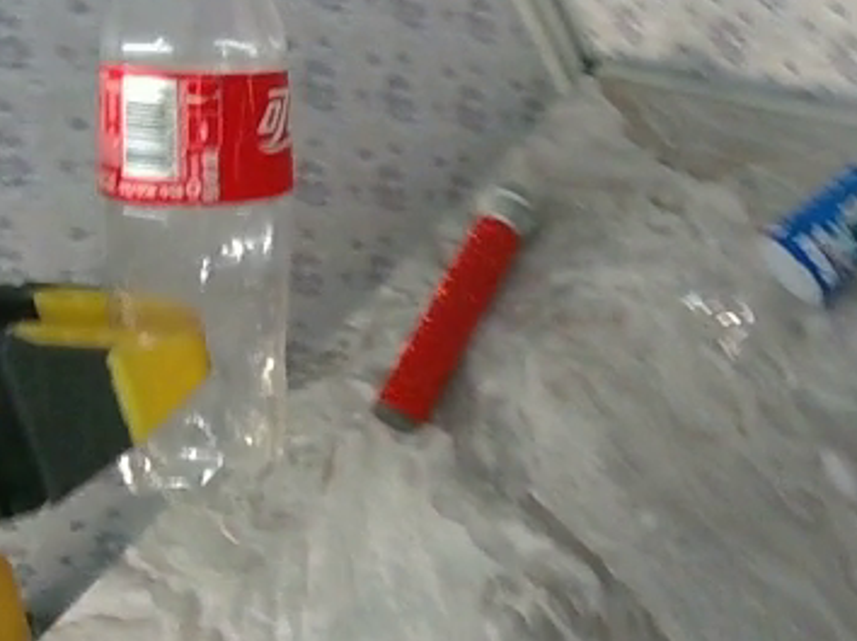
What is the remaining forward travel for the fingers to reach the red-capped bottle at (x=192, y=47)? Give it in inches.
9.2 inches.
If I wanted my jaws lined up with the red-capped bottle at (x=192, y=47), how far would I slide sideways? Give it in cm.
8.1 centimeters left.
